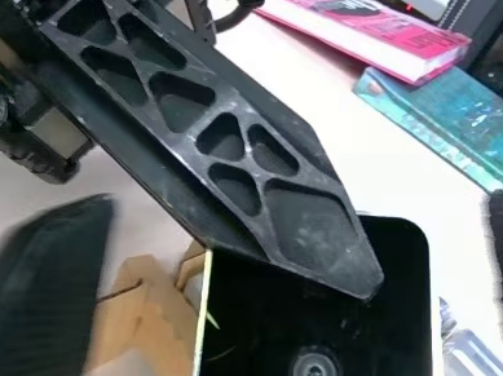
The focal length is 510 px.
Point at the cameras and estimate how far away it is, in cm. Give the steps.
Position in the image: (316, 362)
Opposite edges: (199, 320), (438, 343)
Size in pixels = √((438 - 199)² + (343 - 320)²) = 240 px
Actual size ≈ 4.5 cm
Distance = focal length × actual size / size in pixels = 510 × 4.5 / 240 = 9.6 cm
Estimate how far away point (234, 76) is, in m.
0.098
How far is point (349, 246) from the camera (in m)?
0.093
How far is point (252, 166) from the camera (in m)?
0.091
